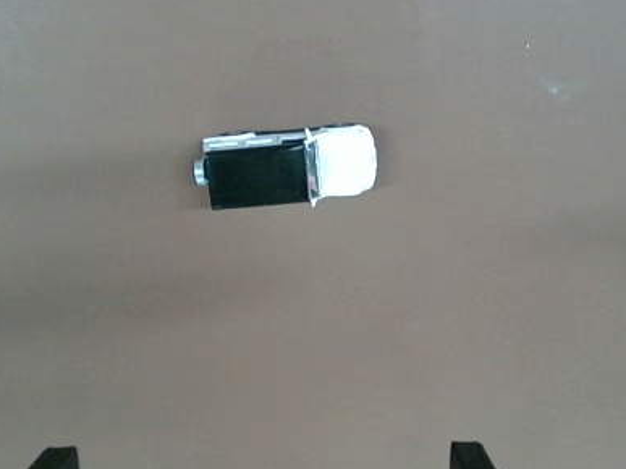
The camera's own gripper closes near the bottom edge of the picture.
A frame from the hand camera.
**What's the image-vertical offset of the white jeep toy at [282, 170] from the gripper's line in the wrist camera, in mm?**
up 74mm

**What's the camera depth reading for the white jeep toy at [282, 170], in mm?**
447mm

